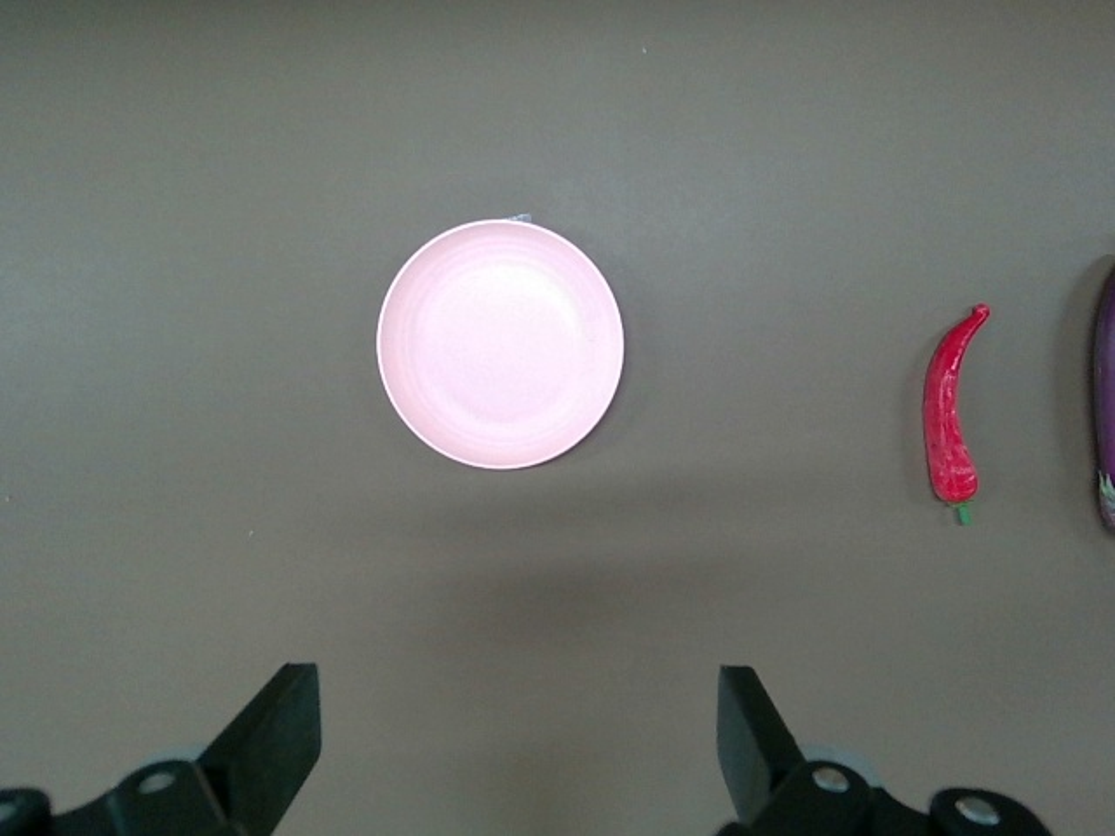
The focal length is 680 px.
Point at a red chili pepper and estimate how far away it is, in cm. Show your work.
Pixel: (953, 478)
Edge pixels: (946, 503), (958, 322)
Size in pixels = √((958 − 946)² + (503 − 322)²) = 181 px
Real size ≈ 14.6 cm
Distance = focal length × real size / size in pixels = 680 × 14.6 / 181 = 54.9 cm
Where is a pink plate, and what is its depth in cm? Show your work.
Pixel: (500, 330)
Edge pixels: (500, 220), (500, 467)
Size in pixels = 467 − 220 = 247 px
Real size ≈ 19.9 cm
Distance = focal length × real size / size in pixels = 680 × 19.9 / 247 = 54.8 cm
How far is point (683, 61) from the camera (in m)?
0.530
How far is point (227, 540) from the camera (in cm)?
59.5
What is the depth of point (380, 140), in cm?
54.8
